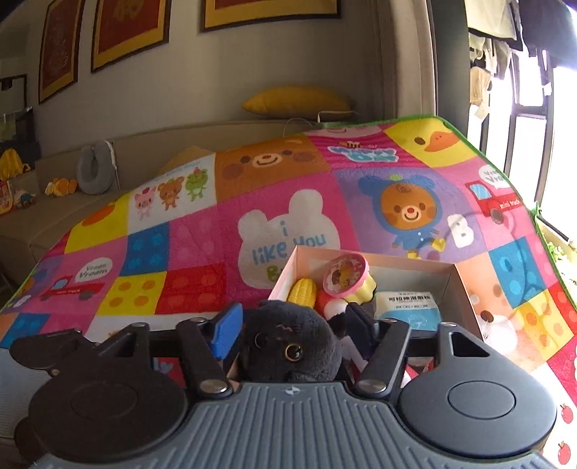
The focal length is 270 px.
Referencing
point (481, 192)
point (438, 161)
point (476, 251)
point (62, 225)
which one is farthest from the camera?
point (62, 225)

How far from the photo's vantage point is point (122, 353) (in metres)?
0.068

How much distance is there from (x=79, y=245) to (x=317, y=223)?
0.488m

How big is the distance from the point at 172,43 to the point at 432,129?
1.374 m

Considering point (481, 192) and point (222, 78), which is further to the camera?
point (222, 78)

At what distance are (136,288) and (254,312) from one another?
0.274 meters

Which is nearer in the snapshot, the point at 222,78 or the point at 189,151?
the point at 189,151

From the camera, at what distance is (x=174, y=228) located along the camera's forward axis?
16.88 inches

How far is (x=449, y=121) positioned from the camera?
74.2cm

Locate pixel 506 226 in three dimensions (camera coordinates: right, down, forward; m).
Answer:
(0.349, -0.027, 0.331)

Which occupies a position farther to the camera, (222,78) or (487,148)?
(487,148)

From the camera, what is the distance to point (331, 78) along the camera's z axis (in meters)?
1.026

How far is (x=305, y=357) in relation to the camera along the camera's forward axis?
0.145 m

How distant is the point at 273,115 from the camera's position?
952 millimetres

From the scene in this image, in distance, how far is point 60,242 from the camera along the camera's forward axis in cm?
45.3

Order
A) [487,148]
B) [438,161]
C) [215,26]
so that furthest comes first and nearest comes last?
[487,148] → [215,26] → [438,161]

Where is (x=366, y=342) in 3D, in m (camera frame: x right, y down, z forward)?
(0.029, 0.038, 0.095)

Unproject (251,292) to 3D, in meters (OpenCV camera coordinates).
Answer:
(-0.053, 0.066, 0.351)

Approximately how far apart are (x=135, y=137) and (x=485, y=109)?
1.774m

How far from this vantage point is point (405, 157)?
0.473 metres

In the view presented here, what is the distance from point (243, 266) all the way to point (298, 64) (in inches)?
41.89

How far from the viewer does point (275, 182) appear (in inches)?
16.33

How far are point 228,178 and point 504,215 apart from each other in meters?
0.474
